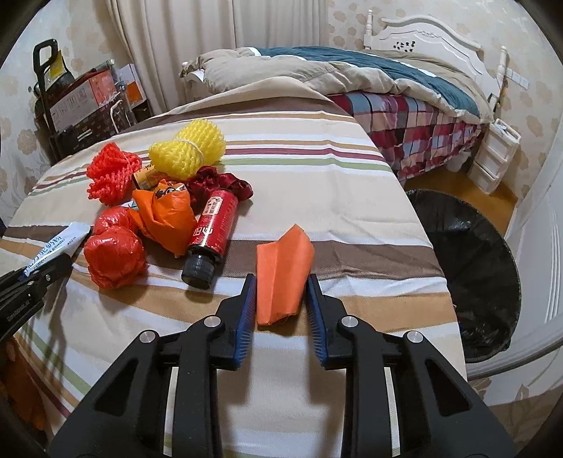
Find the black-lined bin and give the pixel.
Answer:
[468, 268]

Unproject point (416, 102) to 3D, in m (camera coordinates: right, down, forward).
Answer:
(0.456, -0.422, 0.541)

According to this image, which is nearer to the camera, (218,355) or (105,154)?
(218,355)

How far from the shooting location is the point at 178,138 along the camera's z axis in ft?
0.557

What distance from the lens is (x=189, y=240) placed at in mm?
133

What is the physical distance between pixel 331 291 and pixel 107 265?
0.140m

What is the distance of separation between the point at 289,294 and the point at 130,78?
6.046 ft

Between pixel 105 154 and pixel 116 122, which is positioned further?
pixel 116 122

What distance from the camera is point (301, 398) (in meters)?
0.085

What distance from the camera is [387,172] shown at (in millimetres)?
199

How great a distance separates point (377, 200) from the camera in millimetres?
172

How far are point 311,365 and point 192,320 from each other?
7.3 cm

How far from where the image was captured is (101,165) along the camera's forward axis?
150 millimetres

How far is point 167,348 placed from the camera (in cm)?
6.4

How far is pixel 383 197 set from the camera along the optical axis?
0.570 feet

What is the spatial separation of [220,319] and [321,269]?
0.247 ft

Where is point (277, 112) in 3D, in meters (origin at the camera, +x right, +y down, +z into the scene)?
(-0.008, -0.174, 0.299)

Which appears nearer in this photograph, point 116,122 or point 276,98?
point 276,98
